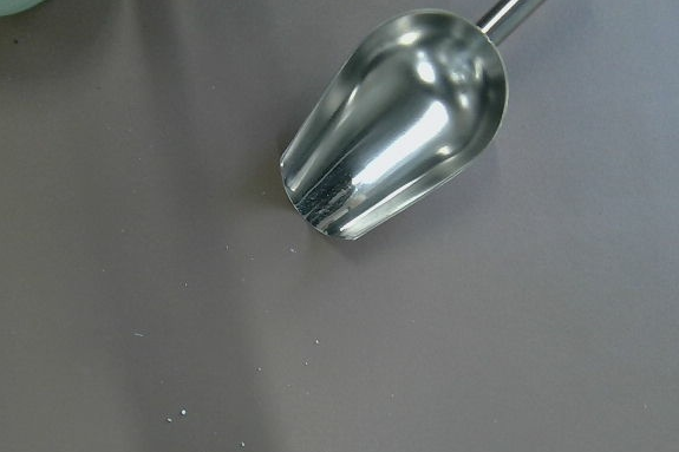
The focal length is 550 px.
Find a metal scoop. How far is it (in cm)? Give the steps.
Position in the image: (395, 128)
Edges: (359, 43), (473, 157)
Span in the image = √((473 − 359)² + (157 − 43)²) = 161 px
Actual span ≈ 9.4 cm
Depth = focal length × actual span ÷ span in the image = 550 × 9.4 ÷ 161 = 32.1 cm
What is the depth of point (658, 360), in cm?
35.1
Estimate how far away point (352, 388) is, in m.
0.36
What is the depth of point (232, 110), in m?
0.36
